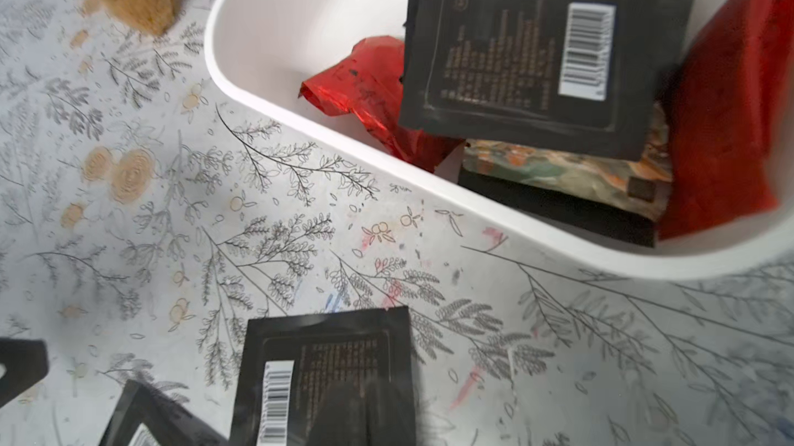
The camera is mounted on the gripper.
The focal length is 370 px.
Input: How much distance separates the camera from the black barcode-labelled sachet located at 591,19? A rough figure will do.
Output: 0.14 metres
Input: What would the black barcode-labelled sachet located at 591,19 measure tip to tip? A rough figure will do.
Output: 0.04 metres
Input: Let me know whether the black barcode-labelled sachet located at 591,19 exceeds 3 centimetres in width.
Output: no
